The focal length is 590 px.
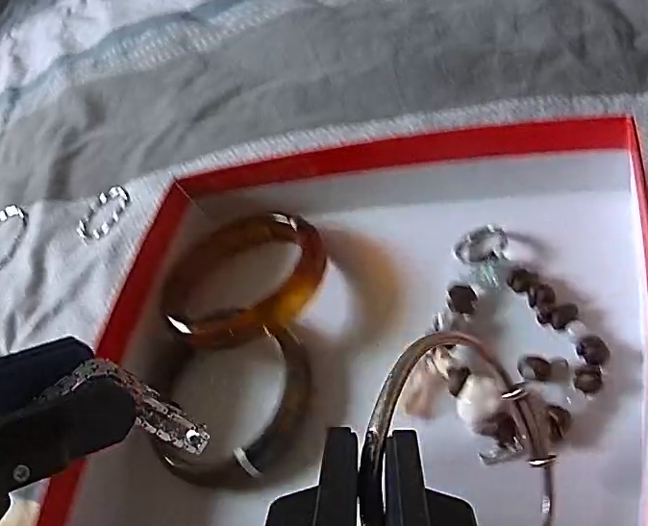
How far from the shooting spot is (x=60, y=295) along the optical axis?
330 mm

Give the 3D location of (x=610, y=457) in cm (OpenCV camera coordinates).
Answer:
(8.5, 5.8, 15.6)

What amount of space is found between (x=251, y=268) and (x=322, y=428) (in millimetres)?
90

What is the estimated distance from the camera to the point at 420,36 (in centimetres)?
33.2

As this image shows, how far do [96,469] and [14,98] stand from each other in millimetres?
566

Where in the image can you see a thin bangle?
[401,371]

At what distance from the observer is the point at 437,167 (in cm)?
22.9

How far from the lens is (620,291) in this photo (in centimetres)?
18.5

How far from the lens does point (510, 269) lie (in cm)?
20.6

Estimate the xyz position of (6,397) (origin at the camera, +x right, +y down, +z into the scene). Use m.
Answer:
(-0.095, 0.038, 0.154)

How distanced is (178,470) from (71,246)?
0.642 ft

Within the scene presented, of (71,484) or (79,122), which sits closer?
(71,484)

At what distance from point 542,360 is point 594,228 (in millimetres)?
58

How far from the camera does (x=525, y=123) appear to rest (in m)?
0.201

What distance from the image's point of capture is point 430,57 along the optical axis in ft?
1.024

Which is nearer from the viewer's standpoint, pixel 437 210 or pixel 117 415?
pixel 117 415

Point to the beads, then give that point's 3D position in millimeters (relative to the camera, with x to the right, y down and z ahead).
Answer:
[549,313], at (75, 16, 188)

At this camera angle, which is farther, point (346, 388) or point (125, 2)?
point (125, 2)

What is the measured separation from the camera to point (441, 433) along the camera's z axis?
0.188 metres
